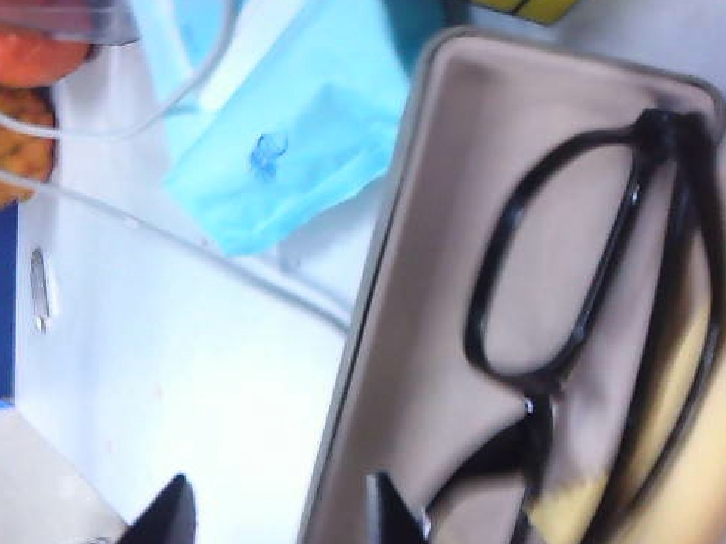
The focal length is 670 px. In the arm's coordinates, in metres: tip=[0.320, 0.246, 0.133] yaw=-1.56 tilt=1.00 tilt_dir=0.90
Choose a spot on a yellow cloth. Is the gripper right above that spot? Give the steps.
Yellow cloth: at (689, 451)
Spot straight below the gripper: (628, 384)
Error right in the image ≈ 0.023 m
Error up in the image ≈ -0.005 m
Image right, in the arm's axes = (cos(yaw), sin(yaw)) = (cos(-1.56), sin(-1.56)) = (0.011, -1.000)
Image up, in the arm's axes = (-sin(yaw), cos(yaw)) = (1.000, 0.011)
Move = error right × image right + error up × image up = 0.023 × (0.011, -1.000) + (-0.005) × (1.000, 0.011) = (-0.005, -0.023) m
Goal = tip + move = (0.320, 0.246) + (-0.005, -0.023) = (0.315, 0.223) m
Length of the move = √((-0.005)² + (-0.023)²) = 0.024 m
Lined up (within 0.02 m)? 0.024 ≥ 0.02, so no
